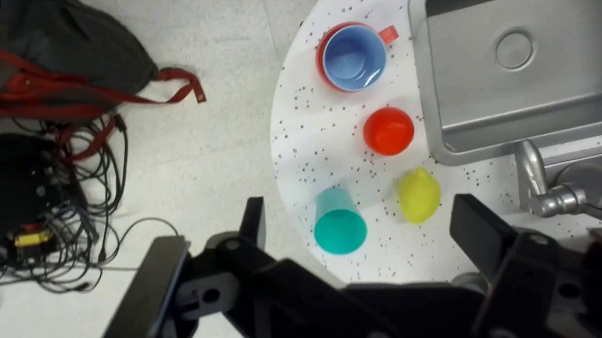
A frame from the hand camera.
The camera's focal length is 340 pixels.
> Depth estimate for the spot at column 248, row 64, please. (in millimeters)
880
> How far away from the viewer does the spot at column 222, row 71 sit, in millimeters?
887
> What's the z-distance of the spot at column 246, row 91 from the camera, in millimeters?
898
